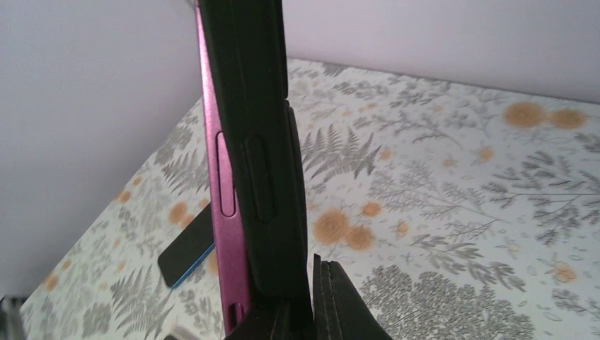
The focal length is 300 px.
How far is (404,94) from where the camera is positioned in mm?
450

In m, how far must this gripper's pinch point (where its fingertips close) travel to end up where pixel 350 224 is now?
0.292

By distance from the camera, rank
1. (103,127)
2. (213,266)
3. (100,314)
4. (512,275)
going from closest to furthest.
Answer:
(512,275)
(213,266)
(100,314)
(103,127)

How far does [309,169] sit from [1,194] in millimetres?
569

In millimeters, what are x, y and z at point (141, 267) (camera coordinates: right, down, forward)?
(-265, 156, 498)

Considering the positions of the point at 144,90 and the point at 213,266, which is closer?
the point at 213,266

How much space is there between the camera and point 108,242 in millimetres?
571

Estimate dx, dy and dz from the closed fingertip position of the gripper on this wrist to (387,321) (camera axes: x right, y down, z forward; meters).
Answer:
(0.085, 0.117, 0.211)

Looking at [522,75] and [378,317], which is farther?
[522,75]

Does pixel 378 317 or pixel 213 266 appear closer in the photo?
pixel 378 317

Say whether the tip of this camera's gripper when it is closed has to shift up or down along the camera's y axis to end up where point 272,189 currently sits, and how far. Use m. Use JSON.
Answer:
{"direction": "up", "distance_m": 0.031}

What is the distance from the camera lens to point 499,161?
1.117 ft

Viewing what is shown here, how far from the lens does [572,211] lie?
288mm

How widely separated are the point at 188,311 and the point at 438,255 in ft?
1.085

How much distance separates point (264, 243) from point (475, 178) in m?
0.348

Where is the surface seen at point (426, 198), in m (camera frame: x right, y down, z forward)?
(0.146, 0.030, 0.355)

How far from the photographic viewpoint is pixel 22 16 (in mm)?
495

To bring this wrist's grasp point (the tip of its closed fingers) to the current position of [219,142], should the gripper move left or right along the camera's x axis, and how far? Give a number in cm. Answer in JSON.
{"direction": "left", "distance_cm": 1.8}

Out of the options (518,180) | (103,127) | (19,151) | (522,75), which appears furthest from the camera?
(103,127)

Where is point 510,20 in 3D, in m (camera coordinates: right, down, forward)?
(0.220, -0.160, 0.316)

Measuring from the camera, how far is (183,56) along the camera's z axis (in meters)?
0.698

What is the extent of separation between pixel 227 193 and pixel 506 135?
39.0 cm

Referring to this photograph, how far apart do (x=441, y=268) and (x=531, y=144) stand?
173 mm

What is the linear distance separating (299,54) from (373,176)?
342 mm

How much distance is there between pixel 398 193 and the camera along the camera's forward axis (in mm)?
373

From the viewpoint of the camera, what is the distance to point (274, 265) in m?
0.065

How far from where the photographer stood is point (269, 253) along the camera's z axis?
63mm
